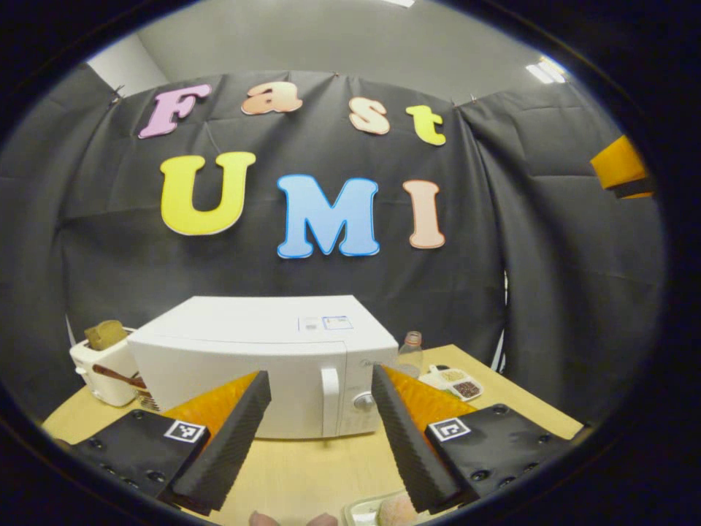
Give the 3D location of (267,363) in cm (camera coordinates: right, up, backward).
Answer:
(-10.9, -15.7, -27.7)

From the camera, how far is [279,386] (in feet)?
0.935

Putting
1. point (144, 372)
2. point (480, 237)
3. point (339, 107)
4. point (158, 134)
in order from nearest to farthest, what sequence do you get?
point (144, 372) → point (158, 134) → point (339, 107) → point (480, 237)

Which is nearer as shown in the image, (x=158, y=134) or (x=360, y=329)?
(x=360, y=329)

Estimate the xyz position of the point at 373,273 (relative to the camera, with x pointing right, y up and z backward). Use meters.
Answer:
(0.088, -0.045, -0.876)

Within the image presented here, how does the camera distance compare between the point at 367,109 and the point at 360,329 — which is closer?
the point at 360,329

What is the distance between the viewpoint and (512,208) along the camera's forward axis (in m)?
0.845

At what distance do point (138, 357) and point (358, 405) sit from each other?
1.243ft

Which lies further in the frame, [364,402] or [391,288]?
[391,288]

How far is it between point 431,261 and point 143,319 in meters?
1.153

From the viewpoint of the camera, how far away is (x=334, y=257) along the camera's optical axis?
82.8cm

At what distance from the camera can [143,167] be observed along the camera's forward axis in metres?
0.537

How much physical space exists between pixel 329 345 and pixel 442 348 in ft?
2.046

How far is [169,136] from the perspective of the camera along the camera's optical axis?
1.879 ft

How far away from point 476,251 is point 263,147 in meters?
1.025

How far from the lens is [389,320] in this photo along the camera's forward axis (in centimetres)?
87.3

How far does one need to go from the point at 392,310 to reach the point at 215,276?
663mm

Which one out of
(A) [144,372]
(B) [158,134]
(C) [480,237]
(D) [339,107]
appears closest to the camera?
(A) [144,372]

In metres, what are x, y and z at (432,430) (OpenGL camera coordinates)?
(0.036, -0.073, -0.064)

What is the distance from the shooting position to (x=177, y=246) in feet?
2.042

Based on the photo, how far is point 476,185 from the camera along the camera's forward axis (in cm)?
97.8

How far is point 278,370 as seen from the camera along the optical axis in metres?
0.281

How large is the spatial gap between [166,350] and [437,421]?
0.351 metres
